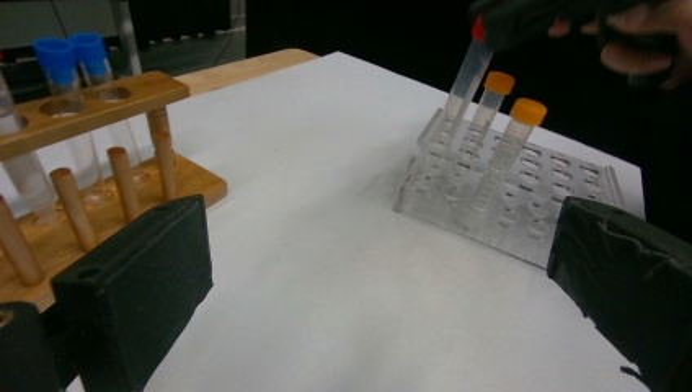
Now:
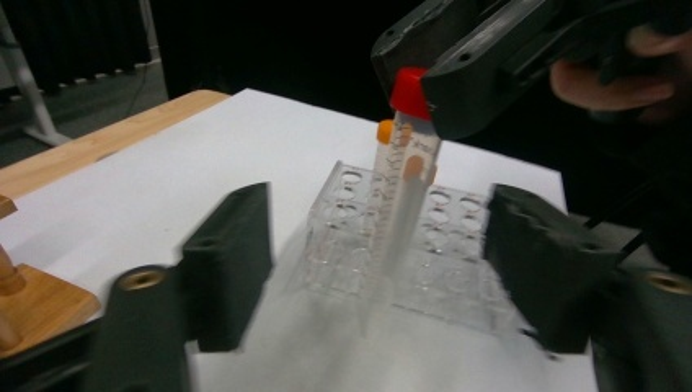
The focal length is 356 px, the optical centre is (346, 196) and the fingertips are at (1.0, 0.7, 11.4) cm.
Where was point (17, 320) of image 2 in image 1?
[174, 187]
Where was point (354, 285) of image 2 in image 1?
[442, 215]
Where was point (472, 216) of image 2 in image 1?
[562, 170]
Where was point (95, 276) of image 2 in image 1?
[225, 170]
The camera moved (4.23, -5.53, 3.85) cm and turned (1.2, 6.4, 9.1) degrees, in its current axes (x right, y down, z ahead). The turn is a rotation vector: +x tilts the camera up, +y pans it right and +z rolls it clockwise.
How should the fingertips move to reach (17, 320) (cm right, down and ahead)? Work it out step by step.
Match in image 1: (174, 187)
Lens distortion: small
Without the rotation = (174, 187) rotated by (-1.2, -6.4, -9.1) degrees = (123, 226)
Disparity in x = 123 − 17 = 106 px
Pixels from centre = 123 − 346 = -223 px
Depth = (focal length × move right − pixels from centre × move ahead) / disparity = (356 × 4.23 − (-223) × 3.85) / 106 = (1505.88 − (-858.55)) / 106 = 2364.43 / 106 = 22.3 cm
Right of the camera ≈ -20.8 cm
Down from the camera ≈ 7.9 cm
Offset = (right, down, depth) − fingertips = (-20.8, 7.9, 22.3) − (1.0, 0.7, 11.4) = (-21.8, 7.2, 10.9) cm
Is that point where the fingertips would close? no
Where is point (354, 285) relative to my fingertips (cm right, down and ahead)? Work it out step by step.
Match in image 1: (442, 215)
Lens distortion: small
Without the rotation = (442, 215) rotated by (-1.2, -6.4, -9.1) degrees = (403, 210)
Disparity in y = 210 − 285 = -75 px
Pixels from centre = 210 − 196 = 14 px
Depth = (focal length × move down − pixels from centre × move ahead) / disparity = (356 × (-5.53) − 14 × 3.85) / (-75) = (-1968.68 − 53.9) / (-75) = -2022.58 / (-75) = 27.0 cm
Right of the camera = (x − centre x) × depth / focal length = (354 − 346) × 27.0 / 356 = 0.6 cm
Down from the camera = (y − centre y) × depth / focal length = (285 − 196) × 27.0 / 356 = 6.8 cm
Offset = (right, down, depth) − fingertips = (0.6, 6.8, 27.0) − (1.0, 0.7, 11.4) = (-0.4, 6.1, 15.6) cm
Is that point where the fingertips would close? no
